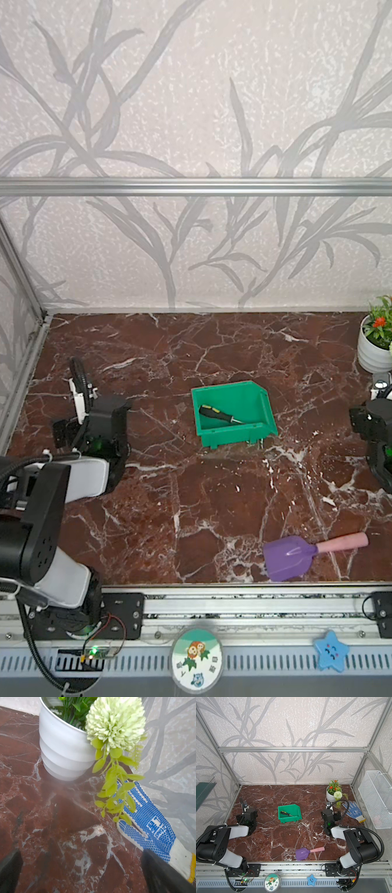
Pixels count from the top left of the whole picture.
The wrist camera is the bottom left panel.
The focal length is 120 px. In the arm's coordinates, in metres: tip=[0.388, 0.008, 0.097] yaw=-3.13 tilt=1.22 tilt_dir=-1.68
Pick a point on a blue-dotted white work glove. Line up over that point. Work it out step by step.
Blue-dotted white work glove: at (152, 825)
Where the gripper would land: (57, 874)
Error right in the image ≈ 0.189 m
Error up in the image ≈ 0.085 m
Image right, in the arm's axes = (cos(yaw), sin(yaw)) = (cos(-3.13), sin(-3.13)) = (-1.000, -0.012)
Image up, in the arm's axes = (-sin(yaw), cos(yaw)) = (0.012, -1.000)
Move = error right × image right + error up × image up = 0.189 × (-1.000, -0.012) + 0.085 × (0.012, -1.000) = (-0.188, -0.087) m
Goal = tip + move = (0.388, 0.008) + (-0.188, -0.087) = (0.200, -0.079) m
Length of the move = √((-0.188)² + (-0.087)²) = 0.207 m
Lined up before the move (within 0.02 m)? 0.207 ≥ 0.02, so no
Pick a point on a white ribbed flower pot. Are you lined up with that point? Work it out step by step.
White ribbed flower pot: at (64, 746)
Where the gripper would land: (57, 874)
Error right in the image ≈ -0.022 m, after correcting for the viewing angle (in raw pixels, the point is right of the landing spot)
Error up in the image ≈ 0.128 m
Image right, in the arm's axes = (cos(yaw), sin(yaw)) = (cos(-3.13), sin(-3.13)) = (-1.000, -0.012)
Image up, in the arm's axes = (-sin(yaw), cos(yaw)) = (0.012, -1.000)
Move = error right × image right + error up × image up = -0.022 × (-1.000, -0.012) + 0.128 × (0.012, -1.000) = (0.024, -0.128) m
Goal = tip + move = (0.388, 0.008) + (0.024, -0.128) = (0.412, -0.120) m
Length of the move = √(0.024² + (-0.128)²) = 0.130 m
Lined up (within 0.02 m)? 0.130 ≥ 0.02, so no
